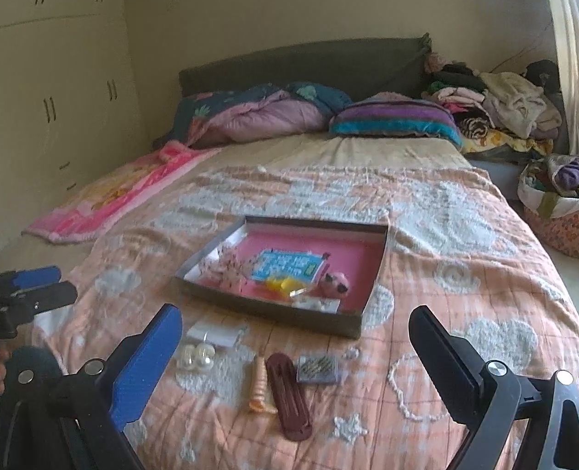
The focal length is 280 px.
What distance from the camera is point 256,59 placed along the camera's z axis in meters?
2.01

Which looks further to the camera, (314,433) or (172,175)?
(172,175)

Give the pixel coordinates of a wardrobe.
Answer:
(22, 89)

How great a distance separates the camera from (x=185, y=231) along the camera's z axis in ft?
2.10

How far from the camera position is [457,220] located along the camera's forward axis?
516 mm

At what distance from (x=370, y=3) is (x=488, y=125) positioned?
1363 mm

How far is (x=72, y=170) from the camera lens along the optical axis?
1.94 metres

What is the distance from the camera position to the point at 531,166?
1.10 m

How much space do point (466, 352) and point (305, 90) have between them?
4.985ft

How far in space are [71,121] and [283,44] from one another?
2.01 meters

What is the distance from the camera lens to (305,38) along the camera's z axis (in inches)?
75.60

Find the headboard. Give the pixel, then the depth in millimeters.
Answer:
(374, 66), 1757 millimeters

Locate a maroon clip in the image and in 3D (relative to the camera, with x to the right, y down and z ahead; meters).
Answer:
(289,395), at (-0.001, 0.175, 0.272)

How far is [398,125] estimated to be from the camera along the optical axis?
1152mm

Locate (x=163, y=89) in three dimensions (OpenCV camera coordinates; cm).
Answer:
(-130.6, -148.8, 242.0)

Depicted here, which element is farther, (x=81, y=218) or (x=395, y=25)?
(x=395, y=25)

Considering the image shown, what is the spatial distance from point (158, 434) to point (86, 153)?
8.875 feet

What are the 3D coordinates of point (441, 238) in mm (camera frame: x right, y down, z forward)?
(283, 7, 474)

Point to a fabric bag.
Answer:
(569, 204)

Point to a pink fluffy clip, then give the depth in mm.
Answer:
(337,282), 367 mm

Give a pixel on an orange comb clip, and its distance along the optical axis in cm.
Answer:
(261,383), 28.3 cm

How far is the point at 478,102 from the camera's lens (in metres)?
1.26

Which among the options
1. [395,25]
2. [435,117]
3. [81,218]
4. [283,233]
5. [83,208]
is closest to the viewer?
[283,233]
